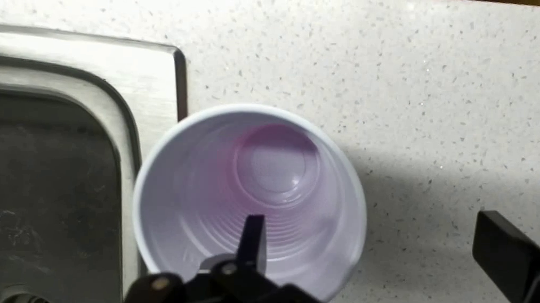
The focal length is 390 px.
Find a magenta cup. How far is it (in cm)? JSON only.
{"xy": [244, 161], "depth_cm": 26.7}
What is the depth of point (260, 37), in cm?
24.9
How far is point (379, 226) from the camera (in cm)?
27.5
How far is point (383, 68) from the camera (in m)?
0.251
